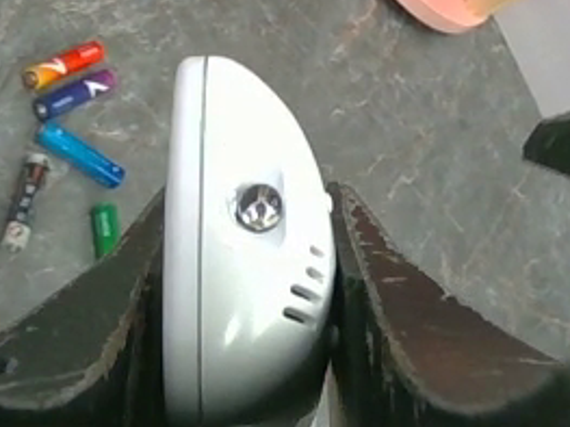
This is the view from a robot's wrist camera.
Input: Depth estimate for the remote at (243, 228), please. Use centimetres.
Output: 9.2 cm.
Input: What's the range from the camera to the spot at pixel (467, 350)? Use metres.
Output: 0.083 m.
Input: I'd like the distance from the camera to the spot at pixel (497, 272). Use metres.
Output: 0.599 m.
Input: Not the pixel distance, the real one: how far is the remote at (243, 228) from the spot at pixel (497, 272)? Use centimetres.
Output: 53.0 cm.
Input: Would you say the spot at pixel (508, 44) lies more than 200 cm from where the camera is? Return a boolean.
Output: False
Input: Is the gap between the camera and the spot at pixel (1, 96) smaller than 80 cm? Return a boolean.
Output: True
